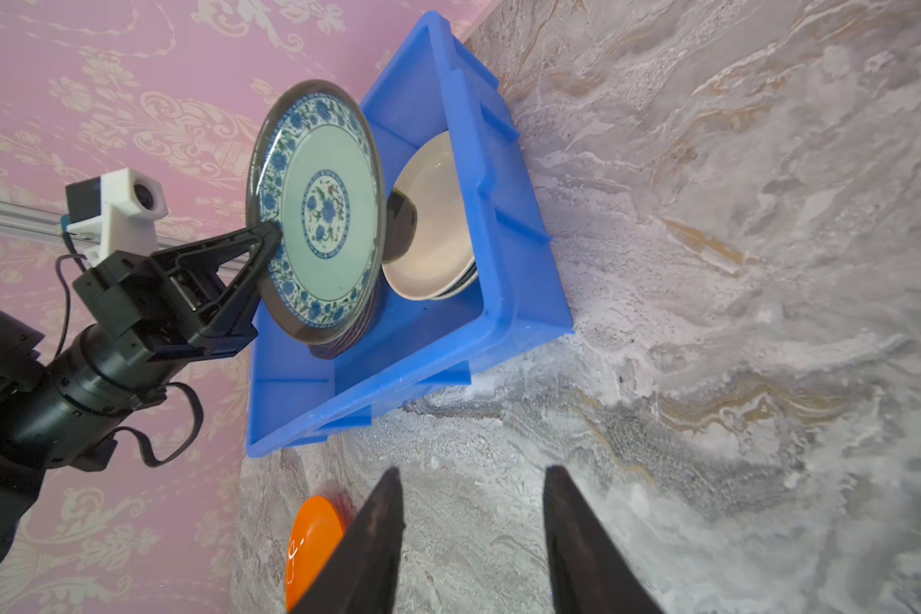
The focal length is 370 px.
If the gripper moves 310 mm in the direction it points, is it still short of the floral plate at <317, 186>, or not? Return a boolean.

False

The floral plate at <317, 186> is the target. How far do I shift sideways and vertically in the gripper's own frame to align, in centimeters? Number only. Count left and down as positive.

10.1, -2.7

